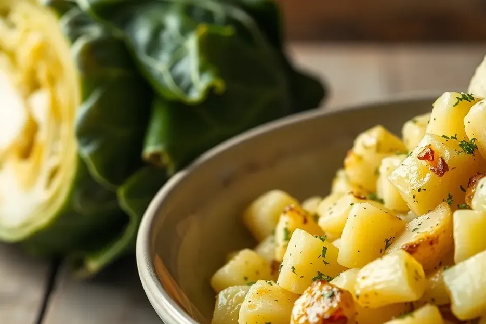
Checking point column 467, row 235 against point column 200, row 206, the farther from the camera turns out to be point column 200, row 206.
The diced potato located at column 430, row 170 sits 32 cm from the camera.
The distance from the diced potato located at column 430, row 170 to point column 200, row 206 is 10 cm.
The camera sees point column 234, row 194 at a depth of 41 cm.
